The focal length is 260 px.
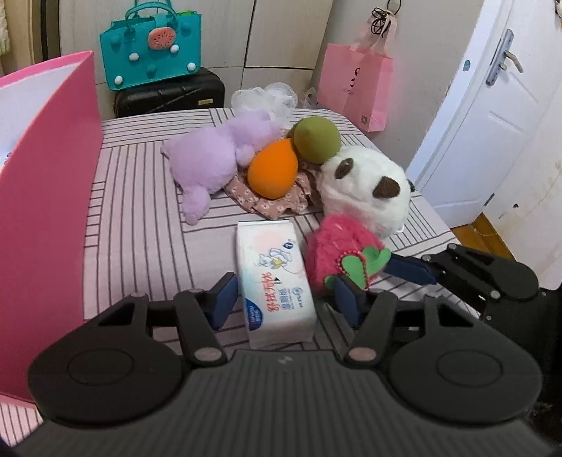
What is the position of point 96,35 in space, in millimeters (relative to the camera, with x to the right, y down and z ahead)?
(-608, -616, 514)

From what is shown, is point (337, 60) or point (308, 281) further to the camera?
point (337, 60)

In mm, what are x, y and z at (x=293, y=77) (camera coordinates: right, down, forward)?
(56, -675, 1044)

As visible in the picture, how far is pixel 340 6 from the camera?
31.08 inches

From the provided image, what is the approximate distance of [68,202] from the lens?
0.457 ft

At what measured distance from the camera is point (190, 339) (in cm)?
7.0

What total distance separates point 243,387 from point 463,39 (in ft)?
2.702

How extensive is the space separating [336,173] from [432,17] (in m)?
0.759

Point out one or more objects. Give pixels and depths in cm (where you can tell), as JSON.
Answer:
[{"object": "striped bench", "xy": [140, 225], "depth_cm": 19.1}, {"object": "orange egg-shaped sponge", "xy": [272, 172], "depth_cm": 20.5}, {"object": "open pink storage box", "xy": [45, 196]}, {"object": "white panda plush", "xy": [365, 189], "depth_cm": 18.1}, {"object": "lilac plush animal", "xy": [207, 164], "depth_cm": 20.1}, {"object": "white plastic-wrapped tissue pack", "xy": [274, 277], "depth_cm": 16.4}]

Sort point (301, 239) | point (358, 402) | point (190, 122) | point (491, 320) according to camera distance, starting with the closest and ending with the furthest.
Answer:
point (358, 402), point (491, 320), point (301, 239), point (190, 122)

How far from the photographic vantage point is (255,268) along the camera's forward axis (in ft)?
0.546

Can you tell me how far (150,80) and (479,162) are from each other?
1.286 m

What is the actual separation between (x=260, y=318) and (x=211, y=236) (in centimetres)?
8.3

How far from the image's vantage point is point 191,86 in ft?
2.235

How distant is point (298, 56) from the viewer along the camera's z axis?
968 millimetres

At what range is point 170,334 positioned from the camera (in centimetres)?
14.6

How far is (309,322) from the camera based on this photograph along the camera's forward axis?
0.151 m

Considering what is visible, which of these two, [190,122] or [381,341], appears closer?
[381,341]
